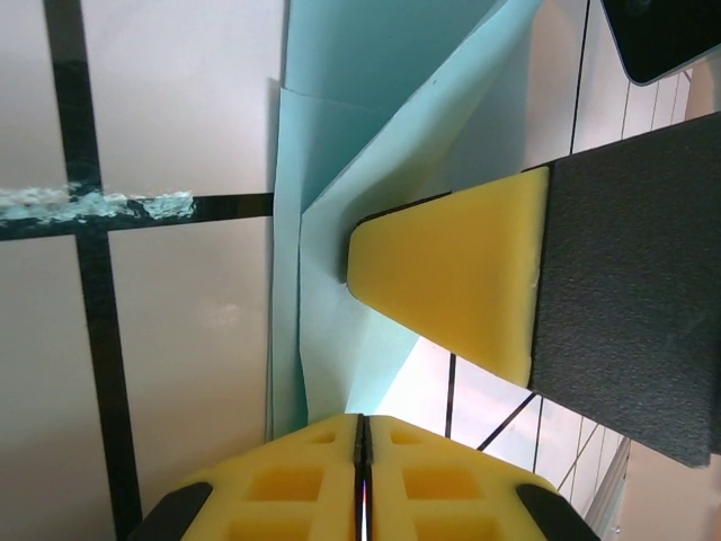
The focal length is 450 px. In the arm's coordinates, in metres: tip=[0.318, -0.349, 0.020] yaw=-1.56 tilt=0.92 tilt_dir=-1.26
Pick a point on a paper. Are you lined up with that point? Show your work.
Paper: pixel (366, 59)
Spot straight below the gripper: (330, 419)
Error right in the image ≈ 0.012 m
Error up in the image ≈ 0.077 m
Image right, in the arm's axes = (cos(yaw), sin(yaw)) = (cos(-1.56), sin(-1.56)) = (0.011, -1.000)
Image up, in the arm's axes = (-sin(yaw), cos(yaw)) = (1.000, 0.011)
Move = error right × image right + error up × image up = 0.012 × (0.011, -1.000) + 0.077 × (1.000, 0.011) = (0.077, -0.011) m
New position = tip + move = (0.318, -0.349) + (0.077, -0.011) = (0.395, -0.360) m
Length of the move = √(0.077² + (-0.011)²) = 0.078 m
Lined up (within 0.02 m)? 0.078 ≥ 0.02, so no
